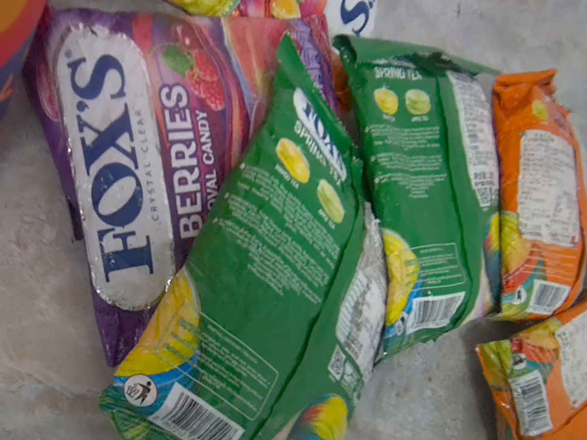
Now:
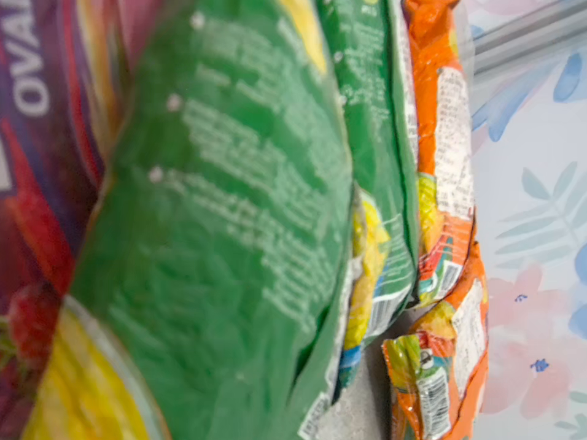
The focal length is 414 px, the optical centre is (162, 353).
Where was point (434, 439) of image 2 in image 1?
[532, 434]
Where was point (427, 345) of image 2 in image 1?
[520, 350]
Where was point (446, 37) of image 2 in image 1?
[530, 107]
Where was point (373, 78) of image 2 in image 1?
[423, 158]
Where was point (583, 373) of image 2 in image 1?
out of view
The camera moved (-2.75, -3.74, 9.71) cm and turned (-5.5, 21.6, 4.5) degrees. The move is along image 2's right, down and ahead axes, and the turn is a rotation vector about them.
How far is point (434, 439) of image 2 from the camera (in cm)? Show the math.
In image 1: (532, 434)
Lens distortion: small
Without the rotation = (532, 434) rotated by (5.5, -21.6, -4.5) degrees = (315, 363)
Disparity in x = 315 - 434 = -119 px
Pixels from centre = 315 - 162 = 153 px
Depth = (focal length * move right - pixels from centre * move ahead) / disparity = (414 * (-2.75) - 153 * 9.71) / (-119) = (-1138.5 - 1485.63) / (-119) = -2624.13 / (-119) = 22.1 cm
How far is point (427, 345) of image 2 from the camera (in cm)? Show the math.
In image 1: (520, 350)
Lens distortion: small
Without the rotation = (520, 350) rotated by (5.5, -21.6, -4.5) degrees = (306, 297)
Disparity in x = 306 - 427 = -121 px
Pixels from centre = 306 - 162 = 144 px
Depth = (focal length * move right - pixels from centre * move ahead) / disparity = (414 * (-2.75) - 144 * 9.71) / (-121) = (-1138.5 - 1398.24) / (-121) = -2536.74 / (-121) = 21.0 cm
